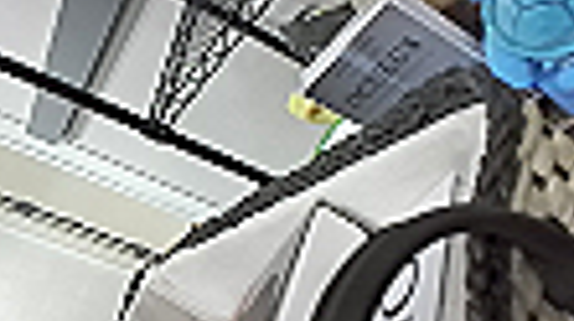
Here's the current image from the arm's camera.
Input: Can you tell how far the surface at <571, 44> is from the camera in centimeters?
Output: 51.3 centimeters
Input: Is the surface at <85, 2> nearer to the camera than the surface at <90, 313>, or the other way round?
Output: the surface at <85, 2>
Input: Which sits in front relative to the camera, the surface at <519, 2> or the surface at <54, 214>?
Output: the surface at <519, 2>
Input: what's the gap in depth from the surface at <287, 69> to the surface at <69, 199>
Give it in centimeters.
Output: 158.1 centimeters
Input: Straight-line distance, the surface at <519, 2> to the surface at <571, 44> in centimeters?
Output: 6.7 centimeters
